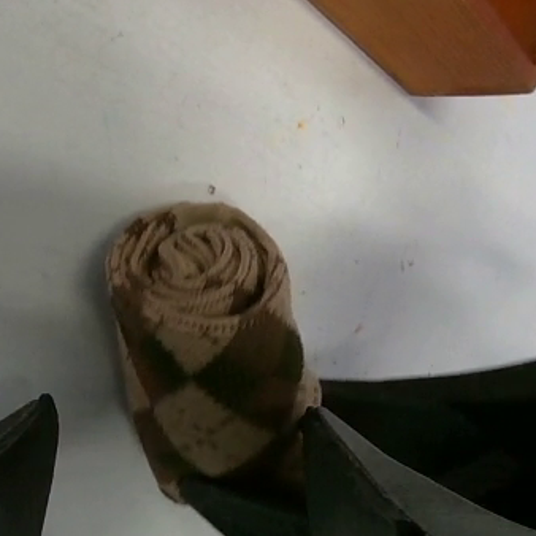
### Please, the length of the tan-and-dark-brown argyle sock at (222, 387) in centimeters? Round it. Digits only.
7

